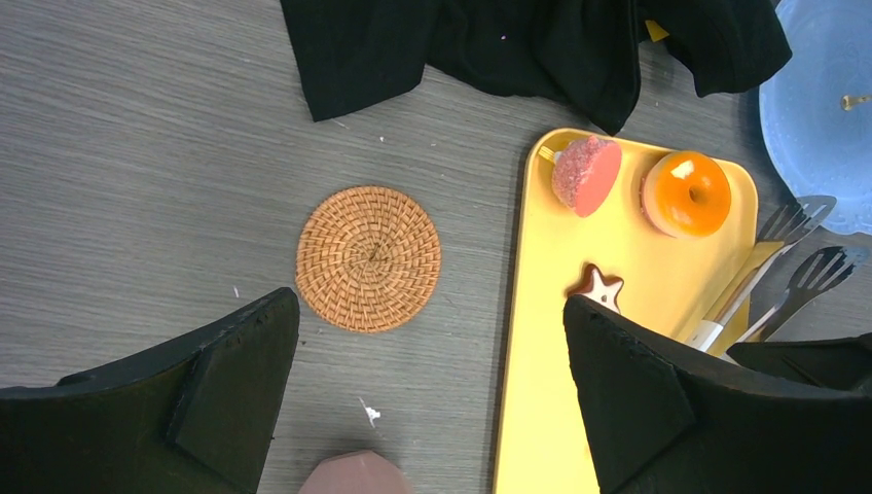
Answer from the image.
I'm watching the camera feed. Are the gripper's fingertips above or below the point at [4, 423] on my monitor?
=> above
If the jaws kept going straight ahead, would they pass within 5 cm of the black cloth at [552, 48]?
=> no
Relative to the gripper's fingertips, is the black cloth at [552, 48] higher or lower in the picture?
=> higher
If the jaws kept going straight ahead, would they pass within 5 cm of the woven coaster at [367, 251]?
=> no
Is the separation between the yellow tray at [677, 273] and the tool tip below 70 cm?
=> yes
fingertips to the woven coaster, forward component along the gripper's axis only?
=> 10.7 cm
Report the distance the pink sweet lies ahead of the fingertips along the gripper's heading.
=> 15.2 cm
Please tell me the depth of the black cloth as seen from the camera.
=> 30.0 cm
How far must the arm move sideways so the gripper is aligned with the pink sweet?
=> right 10.4 cm
